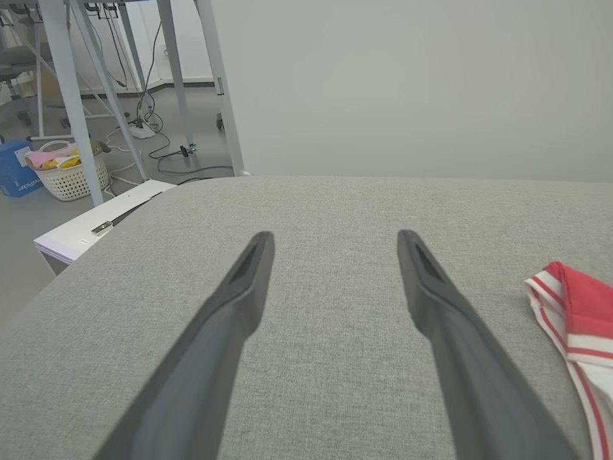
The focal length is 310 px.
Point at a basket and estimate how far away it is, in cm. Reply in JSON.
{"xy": [63, 181], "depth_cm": 125.2}
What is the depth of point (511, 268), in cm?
26.7
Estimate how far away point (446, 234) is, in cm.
31.2
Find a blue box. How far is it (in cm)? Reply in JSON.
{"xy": [4, 157], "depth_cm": 127.9}
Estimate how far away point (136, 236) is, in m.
0.37
